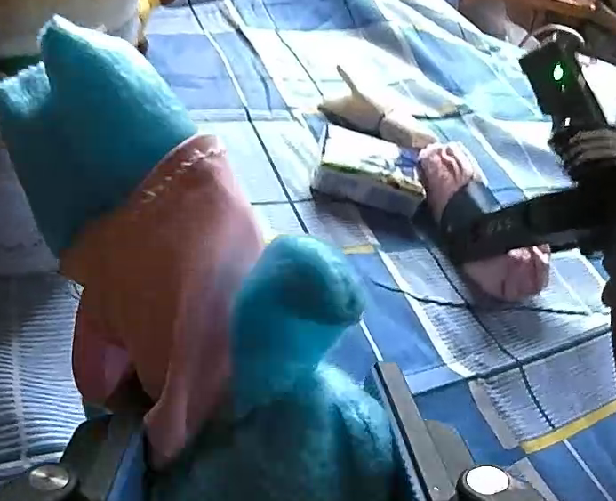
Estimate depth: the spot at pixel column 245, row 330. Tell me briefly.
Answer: Depth: 0.094 m.
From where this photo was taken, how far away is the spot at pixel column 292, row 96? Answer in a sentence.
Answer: I'd say 0.447 m.
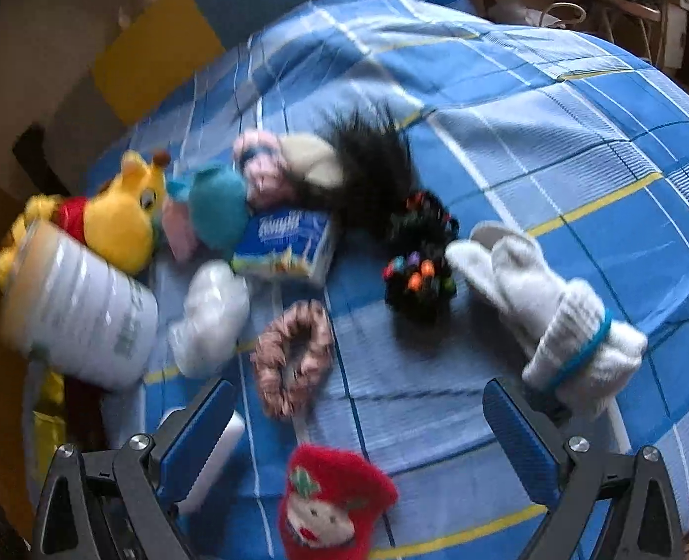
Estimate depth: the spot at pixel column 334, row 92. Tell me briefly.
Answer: Depth: 0.325 m.
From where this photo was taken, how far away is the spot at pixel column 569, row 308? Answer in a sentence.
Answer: I'd say 0.099 m.
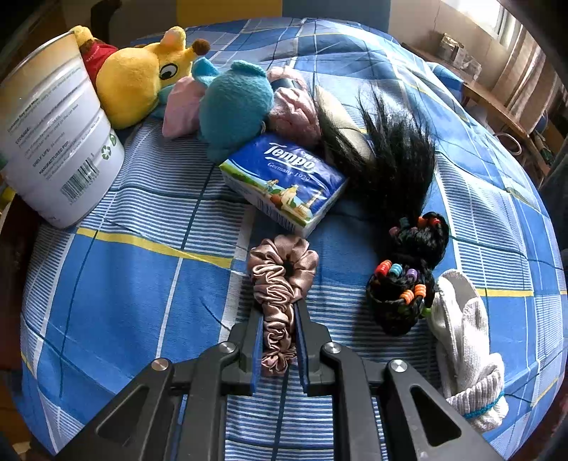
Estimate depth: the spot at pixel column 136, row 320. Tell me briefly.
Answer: Depth: 0.113 m.
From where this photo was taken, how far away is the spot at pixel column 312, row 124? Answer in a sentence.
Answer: I'd say 0.139 m.
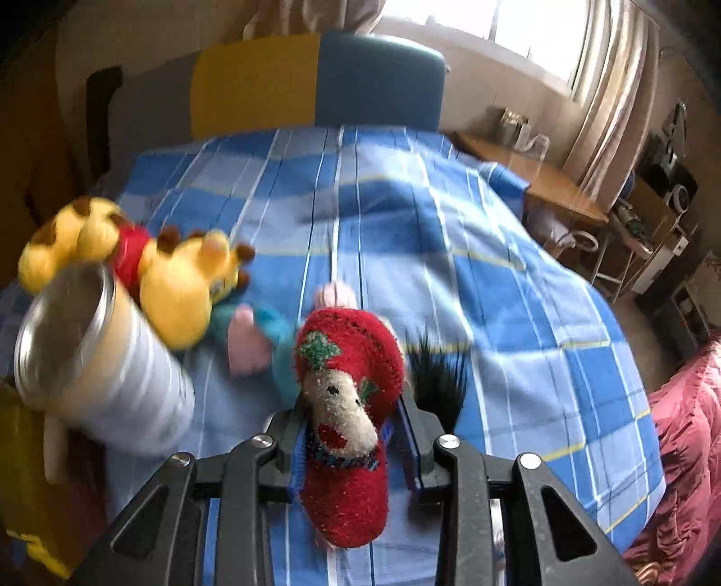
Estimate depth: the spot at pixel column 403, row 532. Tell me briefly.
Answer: Depth: 0.199 m.
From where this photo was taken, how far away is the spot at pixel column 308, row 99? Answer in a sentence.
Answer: I'd say 0.583 m.
